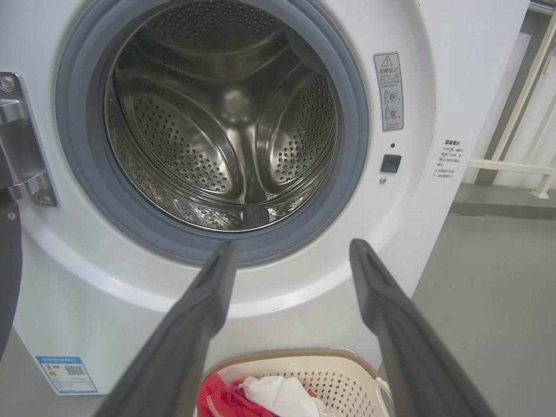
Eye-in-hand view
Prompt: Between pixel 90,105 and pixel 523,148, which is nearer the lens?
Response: Pixel 90,105.

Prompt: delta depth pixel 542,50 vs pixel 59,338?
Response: About 78.1 centimeters.

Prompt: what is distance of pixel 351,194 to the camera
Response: About 37.6 centimeters.

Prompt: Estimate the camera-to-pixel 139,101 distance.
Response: About 65.2 centimeters.

